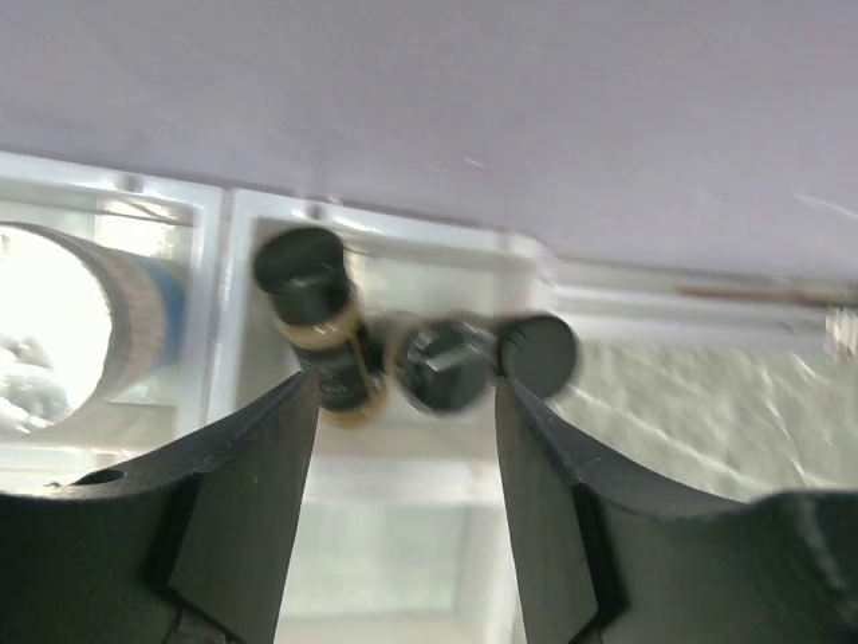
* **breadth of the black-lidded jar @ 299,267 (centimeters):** 3.4
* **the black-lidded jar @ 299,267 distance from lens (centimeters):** 21.4
